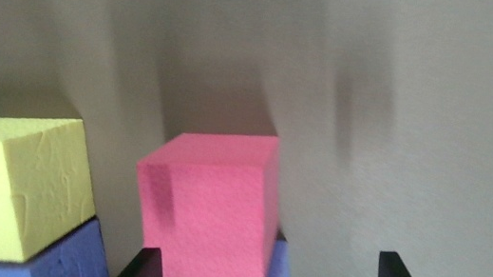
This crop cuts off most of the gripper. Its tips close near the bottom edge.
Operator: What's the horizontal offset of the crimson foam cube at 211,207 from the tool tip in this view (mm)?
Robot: 26 to the left
